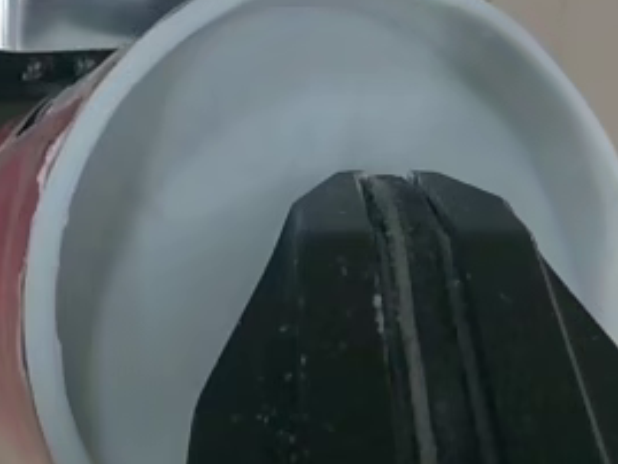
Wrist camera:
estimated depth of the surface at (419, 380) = 64mm.
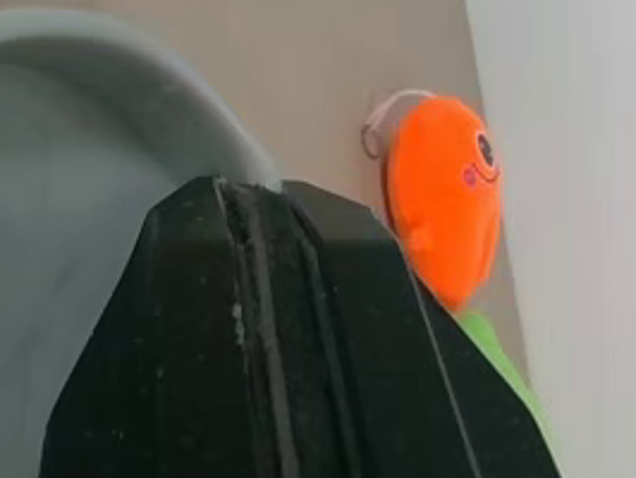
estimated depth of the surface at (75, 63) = 93mm.
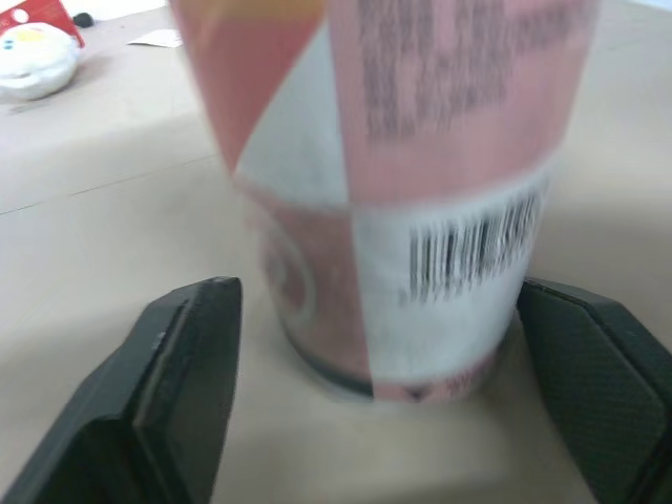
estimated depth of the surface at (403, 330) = 69mm.
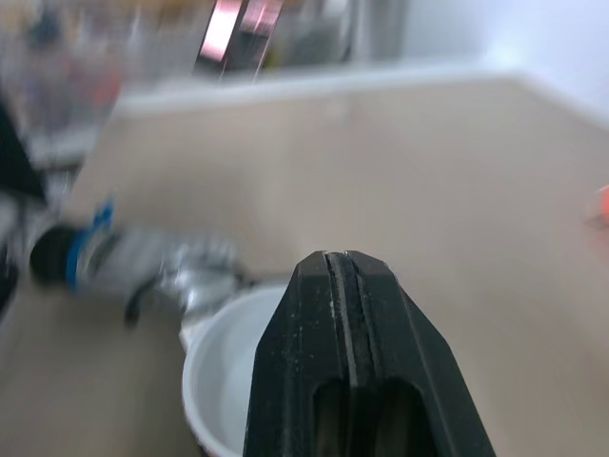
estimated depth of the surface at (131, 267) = 281mm.
